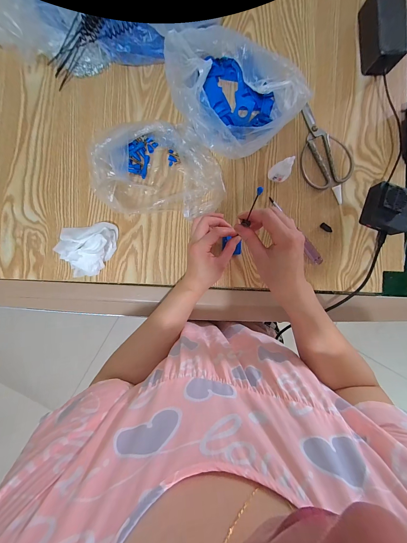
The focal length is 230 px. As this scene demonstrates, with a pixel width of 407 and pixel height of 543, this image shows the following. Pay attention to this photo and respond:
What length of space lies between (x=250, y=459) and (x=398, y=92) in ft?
2.192

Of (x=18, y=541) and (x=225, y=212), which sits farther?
(x=225, y=212)

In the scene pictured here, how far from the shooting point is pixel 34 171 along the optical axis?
424 mm

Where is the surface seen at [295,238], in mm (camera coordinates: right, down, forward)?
(110, -40, 279)

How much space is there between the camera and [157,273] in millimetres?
430

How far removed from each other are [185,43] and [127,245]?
33.5cm

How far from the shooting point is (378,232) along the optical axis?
45.0 centimetres

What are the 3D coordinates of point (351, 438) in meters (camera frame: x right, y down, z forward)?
(0.142, 0.160, 0.224)

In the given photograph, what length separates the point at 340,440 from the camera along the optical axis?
8.62 inches

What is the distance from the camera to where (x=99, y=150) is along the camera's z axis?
14.04 inches

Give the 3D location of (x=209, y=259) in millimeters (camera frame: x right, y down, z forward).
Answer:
(9, -18, 366)

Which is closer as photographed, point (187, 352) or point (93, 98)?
point (187, 352)

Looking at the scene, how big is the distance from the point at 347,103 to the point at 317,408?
53.7cm

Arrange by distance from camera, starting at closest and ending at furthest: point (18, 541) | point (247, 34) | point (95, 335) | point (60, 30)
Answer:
point (18, 541), point (60, 30), point (247, 34), point (95, 335)

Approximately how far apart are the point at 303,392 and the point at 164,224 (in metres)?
0.335

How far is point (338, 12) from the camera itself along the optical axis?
457 millimetres

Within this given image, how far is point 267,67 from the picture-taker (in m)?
0.361

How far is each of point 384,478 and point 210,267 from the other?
28.5cm

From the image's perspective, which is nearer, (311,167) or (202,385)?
(202,385)

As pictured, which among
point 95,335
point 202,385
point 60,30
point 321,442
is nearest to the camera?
point 321,442

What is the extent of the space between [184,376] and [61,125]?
0.484m

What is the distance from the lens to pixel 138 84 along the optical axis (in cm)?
43.8

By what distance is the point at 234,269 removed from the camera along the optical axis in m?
0.439
